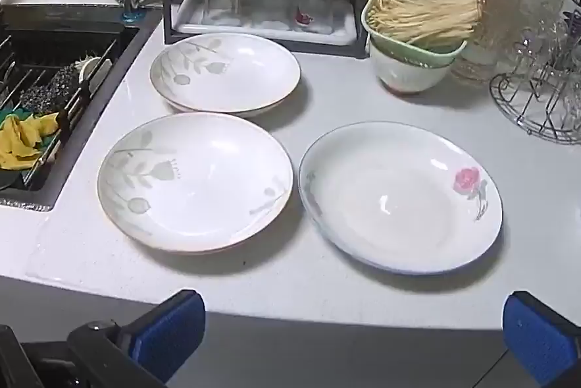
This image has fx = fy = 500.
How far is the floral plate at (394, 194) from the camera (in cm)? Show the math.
Real span ≈ 20.2 cm
Opposite edges: (301, 165), (498, 231)
Apparent span = sqrt((498 - 301)^2 + (231 - 165)^2) = 208 px
Depth = focal length * real span / apparent span = 500 * 20.2 / 208 = 48.6 cm
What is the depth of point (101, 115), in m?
0.533
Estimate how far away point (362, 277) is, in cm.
43.7
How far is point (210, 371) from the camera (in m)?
0.466
